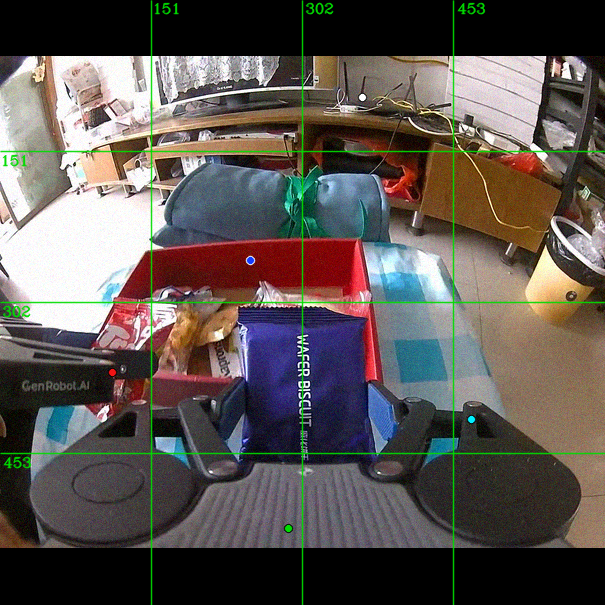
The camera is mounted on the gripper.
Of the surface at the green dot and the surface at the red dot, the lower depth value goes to the surface at the green dot.
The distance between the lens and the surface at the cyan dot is 72 millimetres.
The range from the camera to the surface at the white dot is 780 millimetres.
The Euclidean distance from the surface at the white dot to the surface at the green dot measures 1148 millimetres.
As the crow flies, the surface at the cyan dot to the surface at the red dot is 140 millimetres.
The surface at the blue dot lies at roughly 328 millimetres from the camera.
